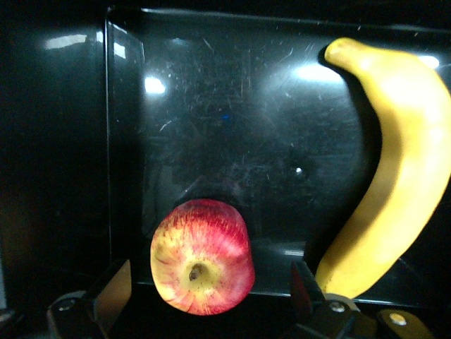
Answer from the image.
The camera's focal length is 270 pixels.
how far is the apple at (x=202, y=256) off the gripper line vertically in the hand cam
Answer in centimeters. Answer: 1.4 up
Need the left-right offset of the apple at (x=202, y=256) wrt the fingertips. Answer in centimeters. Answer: 0.4 left
